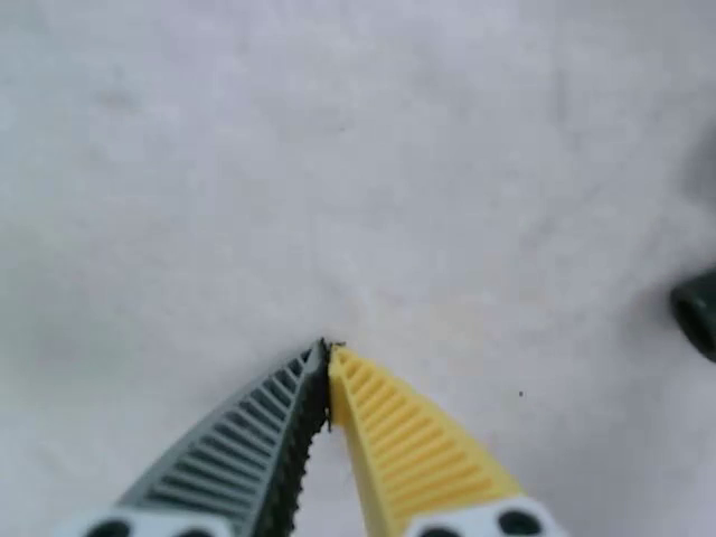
### Camera-to-surface at (518, 176) range, in centimetres? Number only.
10.9

### What depth would a depth sensor at the camera report for the surface at (114, 118), in centimetres? Number only.
10.8

### Determine whether the surface at (301, 427) or the surface at (500, 378) is closer to the camera.
surface at (301, 427)

### From this vantage point, how far off is the surface at (265, 83), in centimetres? Number only.
10.5

### Depth estimate for the surface at (116, 66), please. I need it in centimetres. Number only.
10.5

### What's the distance from my viewpoint to the surface at (234, 180), in centimetres? Number only.
11.1

